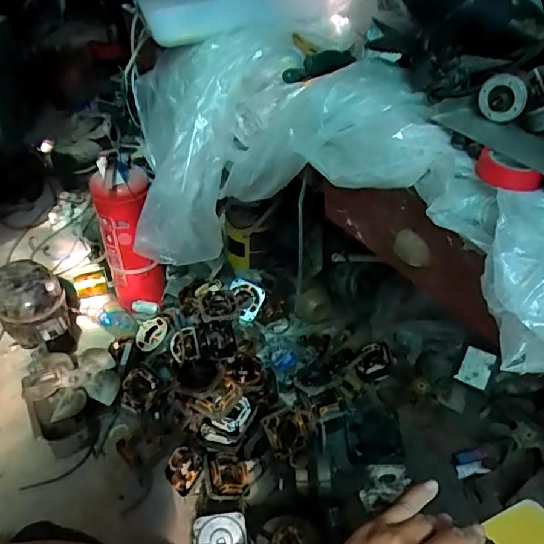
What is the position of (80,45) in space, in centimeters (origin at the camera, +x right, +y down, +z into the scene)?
(-85.3, -100.6, 214.9)

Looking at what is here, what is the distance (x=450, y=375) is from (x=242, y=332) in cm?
47.2

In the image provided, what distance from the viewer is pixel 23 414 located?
3.179 feet

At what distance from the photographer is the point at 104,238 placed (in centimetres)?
113.1

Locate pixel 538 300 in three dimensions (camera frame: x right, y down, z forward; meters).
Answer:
(0.185, 0.020, 0.336)

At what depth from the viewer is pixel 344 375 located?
1.049 m

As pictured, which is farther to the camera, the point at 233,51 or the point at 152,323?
the point at 152,323

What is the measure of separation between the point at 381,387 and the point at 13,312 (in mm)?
823

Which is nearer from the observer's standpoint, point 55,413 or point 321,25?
point 321,25

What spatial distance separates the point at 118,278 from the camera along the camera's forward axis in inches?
47.33

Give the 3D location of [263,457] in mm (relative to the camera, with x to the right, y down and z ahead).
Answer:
(-17, 367, 959)

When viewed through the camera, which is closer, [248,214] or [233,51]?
[233,51]

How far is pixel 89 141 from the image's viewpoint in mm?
1667

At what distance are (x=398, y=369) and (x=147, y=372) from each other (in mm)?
545

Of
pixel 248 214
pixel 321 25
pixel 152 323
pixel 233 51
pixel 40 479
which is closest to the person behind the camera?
pixel 233 51

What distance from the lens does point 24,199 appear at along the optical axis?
5.113 ft

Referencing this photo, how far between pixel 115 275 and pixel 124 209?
0.746 ft

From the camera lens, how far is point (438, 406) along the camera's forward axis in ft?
3.407

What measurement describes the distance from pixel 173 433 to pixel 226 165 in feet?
1.834

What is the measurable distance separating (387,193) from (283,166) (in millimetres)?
152

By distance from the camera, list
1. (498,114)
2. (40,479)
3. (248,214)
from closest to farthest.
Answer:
(498,114)
(40,479)
(248,214)

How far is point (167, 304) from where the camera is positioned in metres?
1.204

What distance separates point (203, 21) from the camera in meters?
0.671
